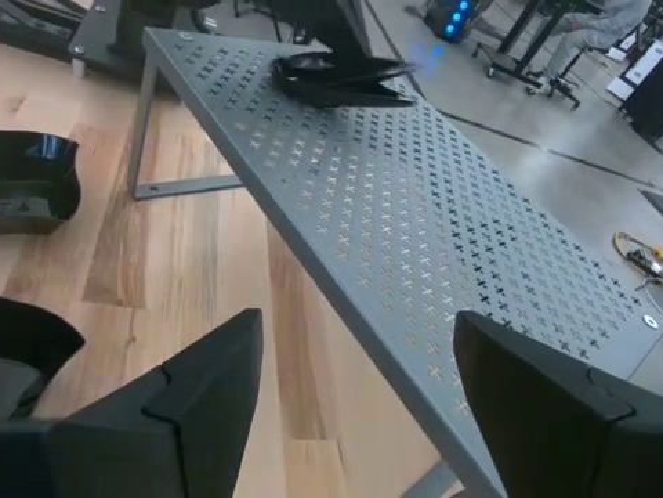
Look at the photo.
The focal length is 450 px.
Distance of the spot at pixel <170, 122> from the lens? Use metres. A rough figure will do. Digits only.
0.47
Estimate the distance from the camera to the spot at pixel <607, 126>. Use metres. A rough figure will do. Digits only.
4.95
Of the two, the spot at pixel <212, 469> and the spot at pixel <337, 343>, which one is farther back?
spot at pixel <337, 343>
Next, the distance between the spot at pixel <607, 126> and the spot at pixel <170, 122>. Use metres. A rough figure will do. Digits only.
5.61
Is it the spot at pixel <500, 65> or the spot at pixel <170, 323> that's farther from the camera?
spot at pixel <500, 65>
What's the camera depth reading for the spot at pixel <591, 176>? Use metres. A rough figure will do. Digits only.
3.62
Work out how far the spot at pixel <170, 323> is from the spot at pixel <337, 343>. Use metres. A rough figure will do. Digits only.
0.13
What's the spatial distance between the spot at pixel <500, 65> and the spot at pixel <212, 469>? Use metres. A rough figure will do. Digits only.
5.14
